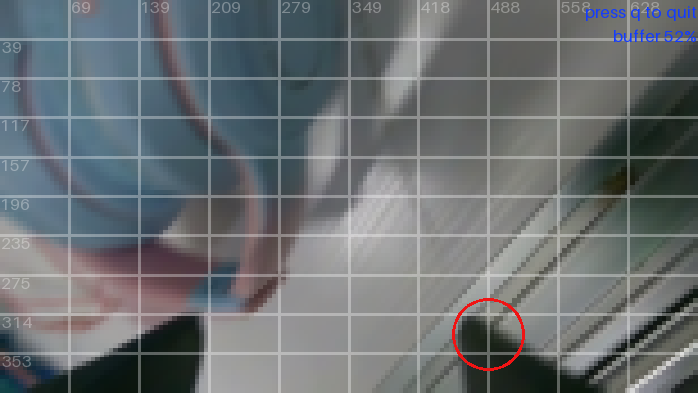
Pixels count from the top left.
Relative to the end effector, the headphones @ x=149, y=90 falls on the left.
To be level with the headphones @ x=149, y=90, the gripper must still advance 0.025 metres.
